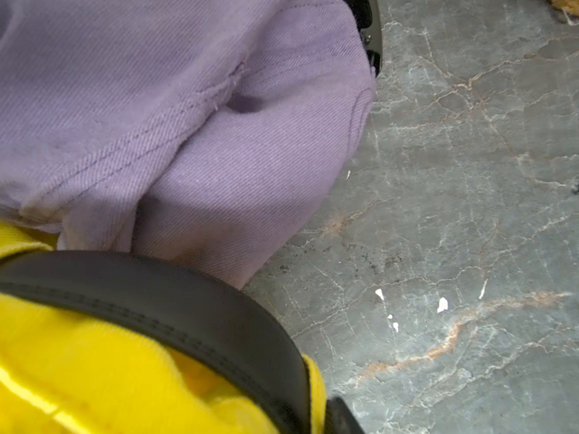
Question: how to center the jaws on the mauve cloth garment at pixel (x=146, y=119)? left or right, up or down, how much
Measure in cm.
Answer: 5.4 cm to the left, then 7.8 cm up

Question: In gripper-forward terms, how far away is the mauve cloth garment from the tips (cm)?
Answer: 6.4 cm

